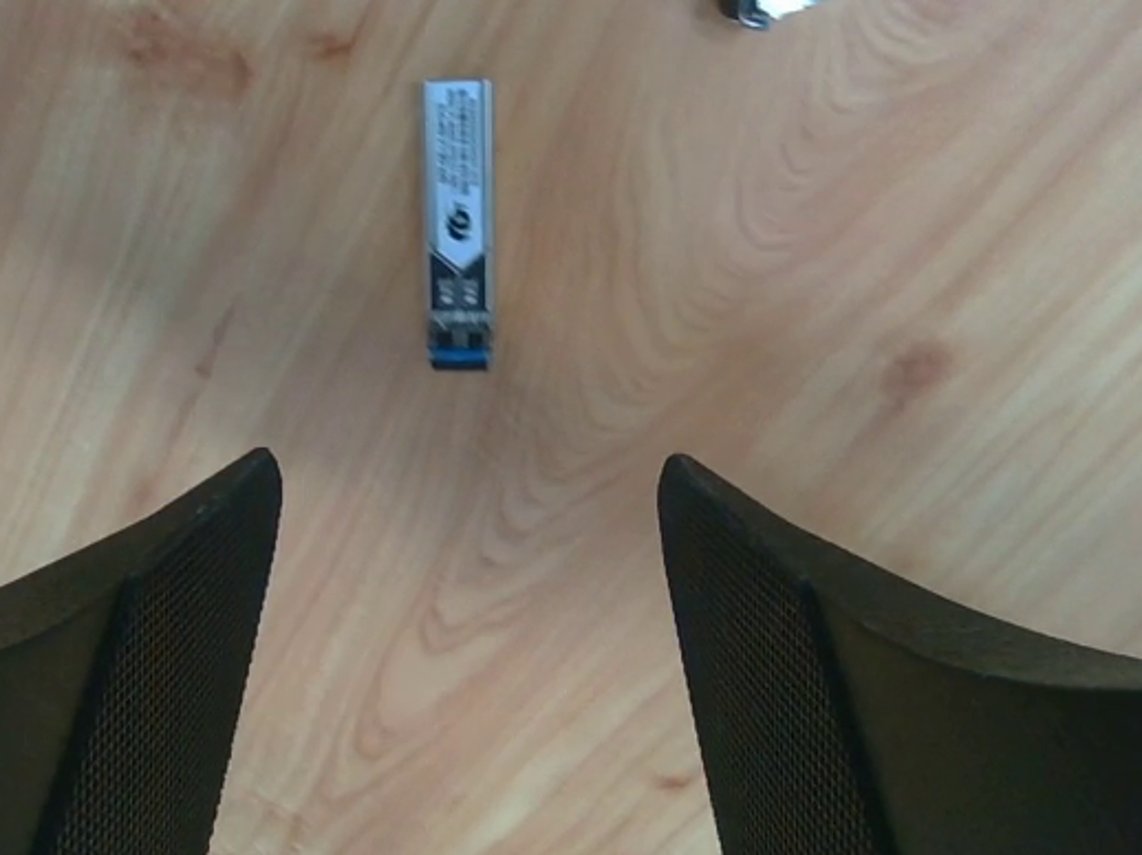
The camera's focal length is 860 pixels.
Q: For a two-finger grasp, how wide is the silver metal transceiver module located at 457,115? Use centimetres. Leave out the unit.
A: 1.3
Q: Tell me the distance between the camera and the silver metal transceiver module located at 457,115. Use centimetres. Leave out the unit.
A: 16.5
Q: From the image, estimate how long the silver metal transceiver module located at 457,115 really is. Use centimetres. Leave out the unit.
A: 5.9
